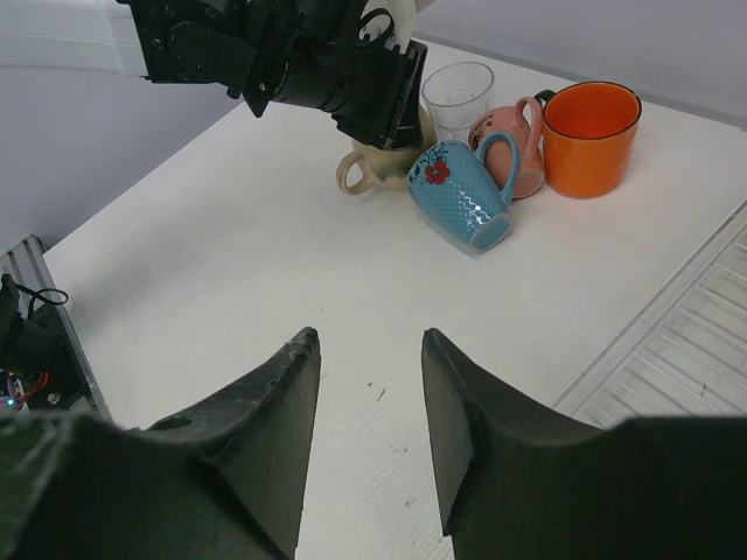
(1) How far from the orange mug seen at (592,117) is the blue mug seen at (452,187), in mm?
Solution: roughly 175 millimetres
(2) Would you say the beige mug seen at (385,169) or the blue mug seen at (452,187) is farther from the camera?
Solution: It would be the beige mug.
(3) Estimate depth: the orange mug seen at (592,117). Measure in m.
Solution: The orange mug seen at (592,117) sits about 0.48 metres away.
